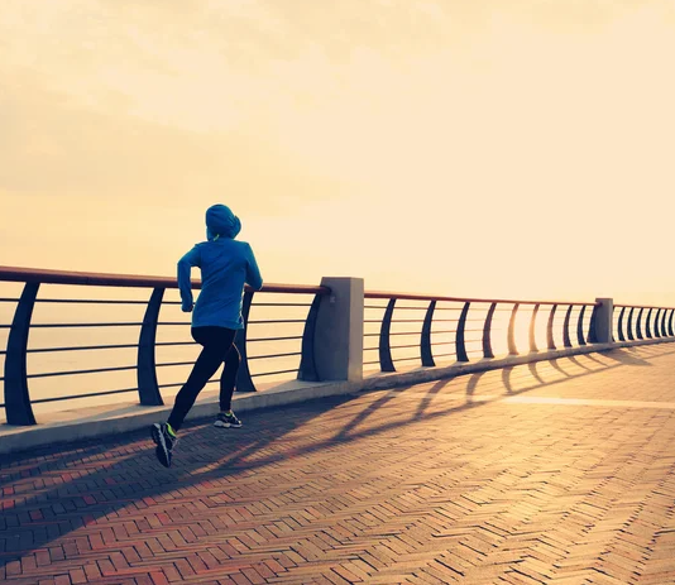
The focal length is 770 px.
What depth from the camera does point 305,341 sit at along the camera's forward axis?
10307 mm

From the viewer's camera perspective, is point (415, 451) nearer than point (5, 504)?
No

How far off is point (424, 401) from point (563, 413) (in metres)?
1.71

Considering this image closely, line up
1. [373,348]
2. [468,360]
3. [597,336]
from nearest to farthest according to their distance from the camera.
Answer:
[373,348] < [468,360] < [597,336]

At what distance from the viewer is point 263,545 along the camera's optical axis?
13.0ft

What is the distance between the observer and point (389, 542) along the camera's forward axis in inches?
159

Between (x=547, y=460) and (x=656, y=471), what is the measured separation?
0.80 metres

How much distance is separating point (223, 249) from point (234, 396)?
2.54m

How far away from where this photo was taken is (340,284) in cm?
1025

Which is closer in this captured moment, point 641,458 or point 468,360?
point 641,458

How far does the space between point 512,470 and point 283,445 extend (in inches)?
77.1

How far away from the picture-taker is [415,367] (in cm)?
1244

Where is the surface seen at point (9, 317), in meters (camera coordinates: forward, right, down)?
(6.81, -2.92, 0.23)

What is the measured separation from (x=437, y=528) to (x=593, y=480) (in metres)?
1.74

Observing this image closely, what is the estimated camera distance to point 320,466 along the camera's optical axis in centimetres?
581

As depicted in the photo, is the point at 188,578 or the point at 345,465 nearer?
the point at 188,578

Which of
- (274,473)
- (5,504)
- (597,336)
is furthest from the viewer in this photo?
(597,336)

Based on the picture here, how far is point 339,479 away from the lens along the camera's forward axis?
17.8 feet

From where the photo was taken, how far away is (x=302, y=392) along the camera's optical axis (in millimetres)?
9393

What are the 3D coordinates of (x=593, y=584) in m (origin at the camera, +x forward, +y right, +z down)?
(3.52, 1.17, 1.33)

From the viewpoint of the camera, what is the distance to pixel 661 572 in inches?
145

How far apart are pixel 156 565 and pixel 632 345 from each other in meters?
23.9

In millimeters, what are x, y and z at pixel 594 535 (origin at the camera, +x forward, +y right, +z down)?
(4249, 1416, 1337)
